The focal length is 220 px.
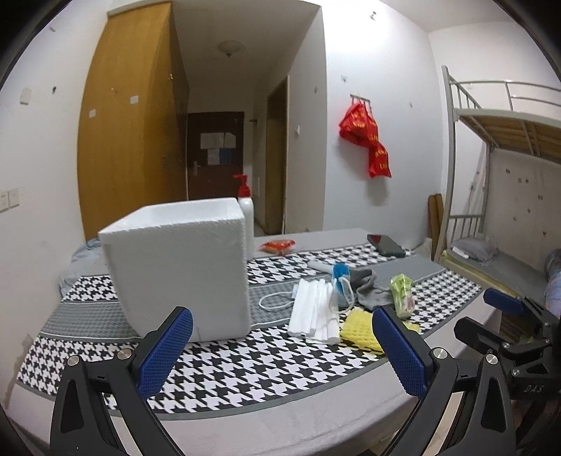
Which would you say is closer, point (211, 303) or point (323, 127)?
point (211, 303)

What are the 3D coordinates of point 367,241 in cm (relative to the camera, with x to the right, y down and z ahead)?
(27.4, -0.7, 65.7)

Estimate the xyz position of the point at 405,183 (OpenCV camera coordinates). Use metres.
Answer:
(1.168, -0.571, 1.761)

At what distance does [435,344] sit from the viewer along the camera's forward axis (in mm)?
231

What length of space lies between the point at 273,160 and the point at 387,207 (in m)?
1.72

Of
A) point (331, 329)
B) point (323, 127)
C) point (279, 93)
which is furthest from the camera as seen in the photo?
point (279, 93)

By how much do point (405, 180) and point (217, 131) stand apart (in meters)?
3.22

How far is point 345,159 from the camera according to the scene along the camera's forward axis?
1.49m

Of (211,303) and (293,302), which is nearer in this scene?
(211,303)

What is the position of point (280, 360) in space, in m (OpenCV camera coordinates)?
(-0.002, 0.142, 0.237)

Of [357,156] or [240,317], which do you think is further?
[357,156]

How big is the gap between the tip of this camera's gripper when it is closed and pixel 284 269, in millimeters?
341

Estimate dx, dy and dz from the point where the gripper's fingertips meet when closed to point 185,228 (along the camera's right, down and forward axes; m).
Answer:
(-0.098, -0.051, 0.074)

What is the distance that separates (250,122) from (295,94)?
80.66 inches

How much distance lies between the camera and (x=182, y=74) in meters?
2.06

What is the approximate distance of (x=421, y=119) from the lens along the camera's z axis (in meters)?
1.60

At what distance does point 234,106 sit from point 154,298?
4125 millimetres

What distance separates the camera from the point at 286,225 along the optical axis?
2.39 meters

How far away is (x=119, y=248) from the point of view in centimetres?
18.8

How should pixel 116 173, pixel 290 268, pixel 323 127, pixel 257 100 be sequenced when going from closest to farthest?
pixel 290 268, pixel 116 173, pixel 323 127, pixel 257 100

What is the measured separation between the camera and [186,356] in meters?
0.23

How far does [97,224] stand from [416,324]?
1.81 metres

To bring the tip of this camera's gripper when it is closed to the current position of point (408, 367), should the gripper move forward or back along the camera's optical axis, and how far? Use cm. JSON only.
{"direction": "back", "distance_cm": 6.5}

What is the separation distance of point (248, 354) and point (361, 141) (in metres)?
1.61

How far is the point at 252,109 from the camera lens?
3.46 metres

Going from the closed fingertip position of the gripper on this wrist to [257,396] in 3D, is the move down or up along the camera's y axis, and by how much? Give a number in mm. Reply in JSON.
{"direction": "down", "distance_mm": 125}

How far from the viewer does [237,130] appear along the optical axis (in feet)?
11.55
